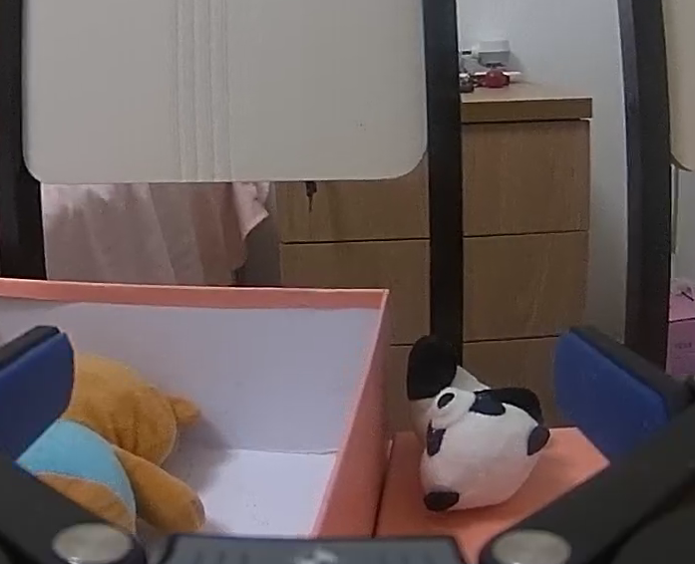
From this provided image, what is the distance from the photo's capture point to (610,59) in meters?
1.22

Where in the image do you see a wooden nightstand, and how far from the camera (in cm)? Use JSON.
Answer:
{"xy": [521, 211], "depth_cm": 89.3}

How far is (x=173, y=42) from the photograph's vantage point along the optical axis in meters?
0.47

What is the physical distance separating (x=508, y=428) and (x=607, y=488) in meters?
0.27

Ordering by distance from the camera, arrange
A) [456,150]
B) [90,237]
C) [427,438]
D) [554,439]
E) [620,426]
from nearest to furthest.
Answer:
1. [620,426]
2. [427,438]
3. [554,439]
4. [456,150]
5. [90,237]

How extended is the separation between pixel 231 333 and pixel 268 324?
2.5 centimetres

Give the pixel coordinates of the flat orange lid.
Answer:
(571, 455)

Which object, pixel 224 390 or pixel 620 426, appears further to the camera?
pixel 224 390

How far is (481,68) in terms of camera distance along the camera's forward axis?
1.18 metres

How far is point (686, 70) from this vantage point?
0.42 metres

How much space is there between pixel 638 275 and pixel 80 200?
488 mm

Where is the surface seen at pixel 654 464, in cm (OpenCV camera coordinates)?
(3.2, 2.0, 7.2)

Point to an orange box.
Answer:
[173,291]

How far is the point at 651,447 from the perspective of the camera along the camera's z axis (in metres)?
0.07

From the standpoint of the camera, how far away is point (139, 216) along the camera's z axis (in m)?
0.79

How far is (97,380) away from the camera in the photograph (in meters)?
0.41

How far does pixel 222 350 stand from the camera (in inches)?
18.29

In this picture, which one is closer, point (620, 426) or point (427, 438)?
point (620, 426)

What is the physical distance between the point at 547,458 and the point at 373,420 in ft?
0.38

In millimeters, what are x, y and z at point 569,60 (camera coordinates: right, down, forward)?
(391, -375, 1220)
